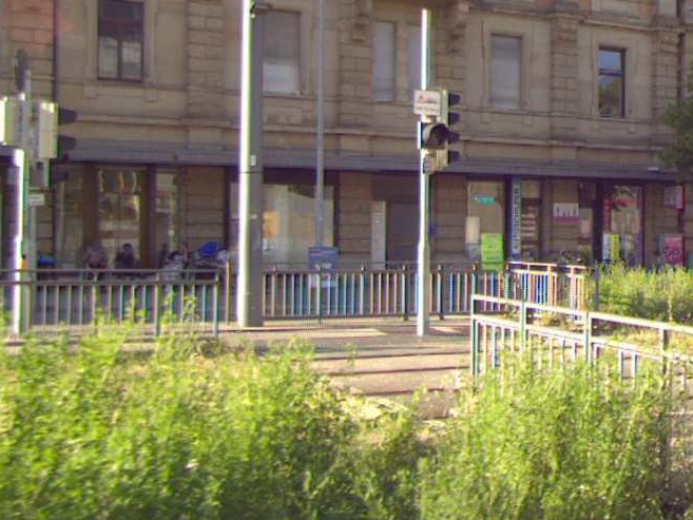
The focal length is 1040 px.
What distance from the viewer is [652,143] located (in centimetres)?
3370

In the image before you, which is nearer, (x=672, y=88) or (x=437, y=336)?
(x=437, y=336)

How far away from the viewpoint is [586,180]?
112 ft

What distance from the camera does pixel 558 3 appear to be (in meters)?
32.3

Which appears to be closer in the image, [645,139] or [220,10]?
[220,10]

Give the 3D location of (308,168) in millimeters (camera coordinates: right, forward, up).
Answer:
(-973, 30282, 2481)

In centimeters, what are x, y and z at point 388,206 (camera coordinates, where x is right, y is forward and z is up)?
(130, 3162, 154)

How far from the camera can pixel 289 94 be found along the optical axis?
30301 mm

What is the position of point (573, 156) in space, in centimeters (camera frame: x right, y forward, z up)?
(726, 3296, 319)

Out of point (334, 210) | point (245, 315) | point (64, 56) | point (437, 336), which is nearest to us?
point (437, 336)

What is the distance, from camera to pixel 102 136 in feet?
94.7

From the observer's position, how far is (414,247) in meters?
32.0

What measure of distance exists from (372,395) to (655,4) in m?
28.3

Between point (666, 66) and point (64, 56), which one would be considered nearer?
point (64, 56)

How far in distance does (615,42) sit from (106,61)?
1600 cm

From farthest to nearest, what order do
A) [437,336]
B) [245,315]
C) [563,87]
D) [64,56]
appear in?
[563,87]
[64,56]
[245,315]
[437,336]

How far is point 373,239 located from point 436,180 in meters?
2.48

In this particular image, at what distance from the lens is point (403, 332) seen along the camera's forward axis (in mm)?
14685

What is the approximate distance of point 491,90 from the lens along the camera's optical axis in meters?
32.4

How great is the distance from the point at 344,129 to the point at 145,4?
605 cm

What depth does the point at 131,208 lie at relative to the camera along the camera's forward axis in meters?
31.4

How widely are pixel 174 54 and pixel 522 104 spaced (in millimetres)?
10488

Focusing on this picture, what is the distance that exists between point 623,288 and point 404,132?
15120mm
